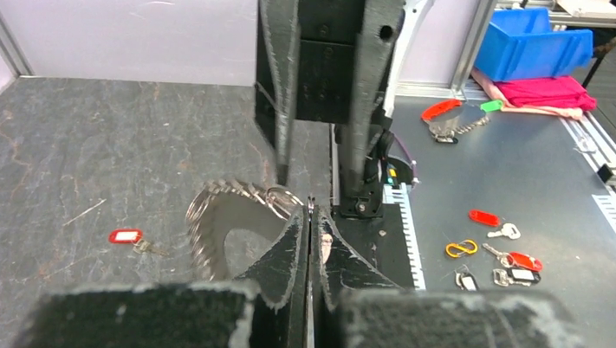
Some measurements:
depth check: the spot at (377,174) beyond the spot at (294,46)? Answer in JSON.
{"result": true}
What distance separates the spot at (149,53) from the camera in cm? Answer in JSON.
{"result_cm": 84.5}
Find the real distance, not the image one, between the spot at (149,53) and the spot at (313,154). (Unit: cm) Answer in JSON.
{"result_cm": 46.0}
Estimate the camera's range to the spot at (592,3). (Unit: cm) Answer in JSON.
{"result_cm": 115.5}
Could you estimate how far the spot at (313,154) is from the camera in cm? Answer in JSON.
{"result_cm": 70.6}
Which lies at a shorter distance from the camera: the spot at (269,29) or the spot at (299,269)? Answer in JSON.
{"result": "spot at (299,269)"}
